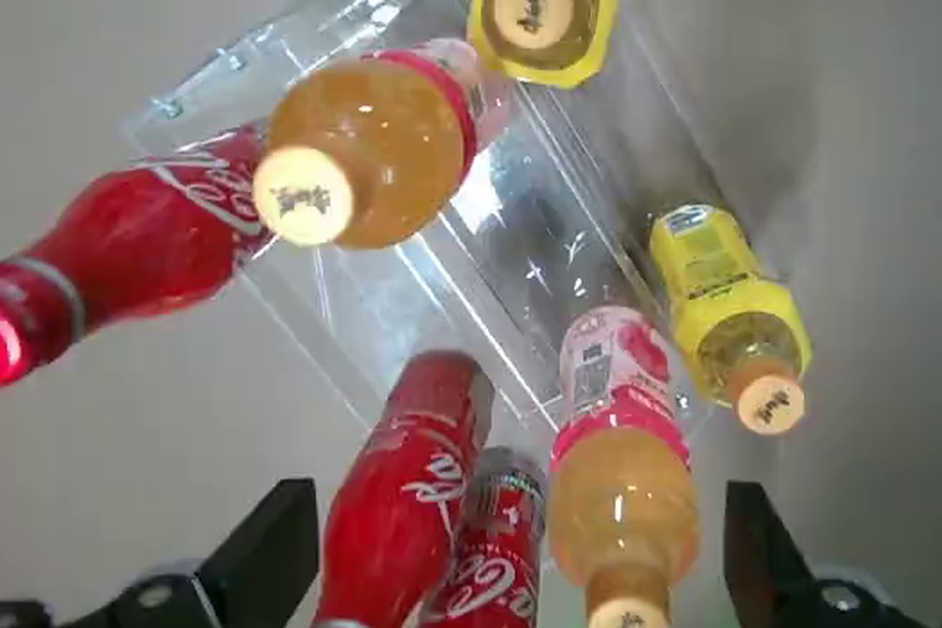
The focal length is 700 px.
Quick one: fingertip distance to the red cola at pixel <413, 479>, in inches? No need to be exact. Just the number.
5
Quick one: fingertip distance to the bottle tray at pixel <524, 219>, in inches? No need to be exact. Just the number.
14
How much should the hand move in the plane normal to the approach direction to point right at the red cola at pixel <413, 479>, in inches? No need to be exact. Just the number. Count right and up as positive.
(-2, -2)
